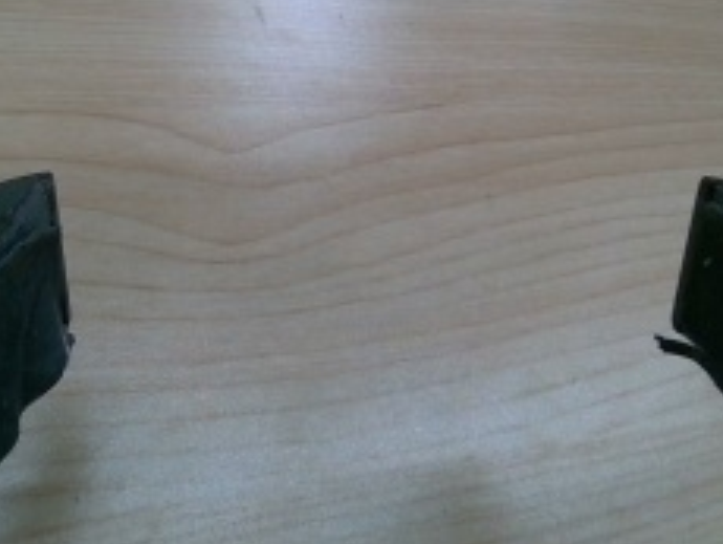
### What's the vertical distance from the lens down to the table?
11.2 centimetres

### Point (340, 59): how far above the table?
0.0 centimetres

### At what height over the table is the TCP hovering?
2.3 centimetres

